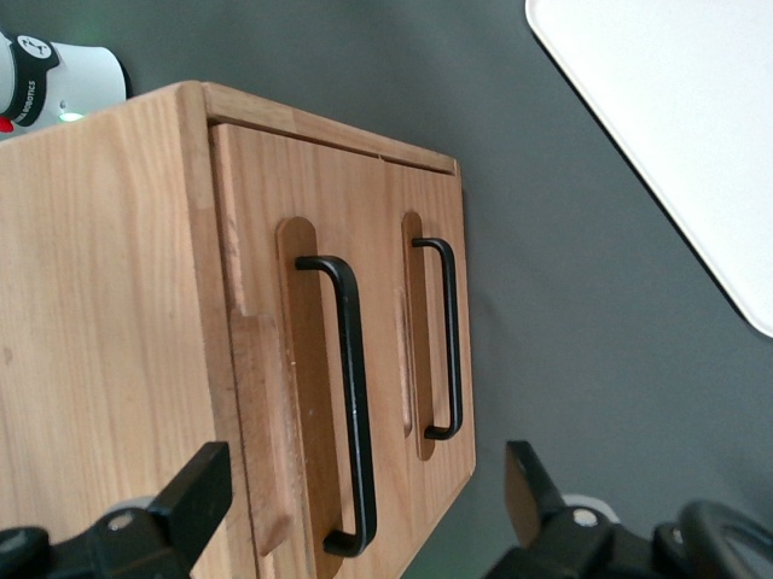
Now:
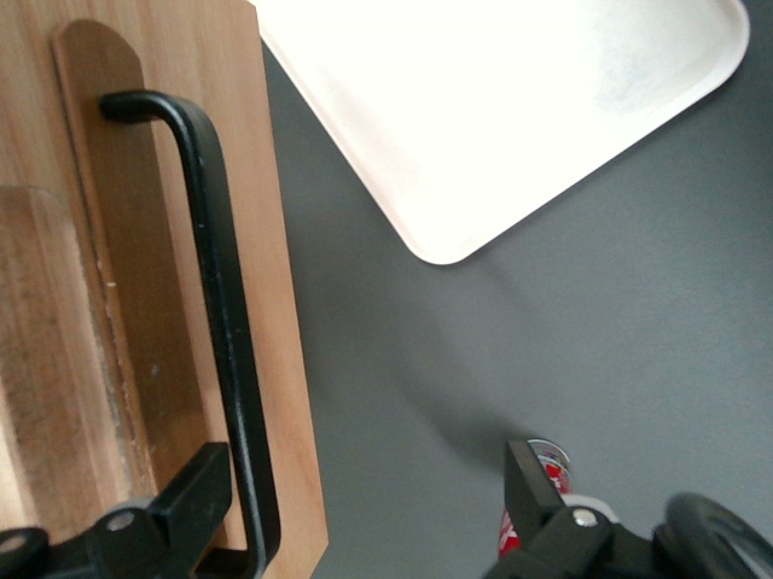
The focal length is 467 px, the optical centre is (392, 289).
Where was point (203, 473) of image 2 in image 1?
on the gripper
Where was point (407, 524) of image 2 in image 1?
out of view
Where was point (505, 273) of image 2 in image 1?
out of view
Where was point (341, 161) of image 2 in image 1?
[667, 230]
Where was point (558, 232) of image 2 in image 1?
out of view
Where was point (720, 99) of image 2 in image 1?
out of view
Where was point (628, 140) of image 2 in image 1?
out of view
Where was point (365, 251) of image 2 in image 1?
[685, 319]
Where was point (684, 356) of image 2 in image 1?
out of view
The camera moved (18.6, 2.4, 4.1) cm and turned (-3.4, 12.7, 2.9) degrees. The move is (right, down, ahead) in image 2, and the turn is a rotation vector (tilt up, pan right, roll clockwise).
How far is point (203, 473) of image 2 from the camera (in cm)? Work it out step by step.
Same point in image 1: it moves with the camera, so can't triangulate
Depth by eye ~ 12.0 cm
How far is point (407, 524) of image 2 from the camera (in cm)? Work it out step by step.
Same point in image 1: out of view, so can't triangulate
Depth by eye ~ 46.0 cm
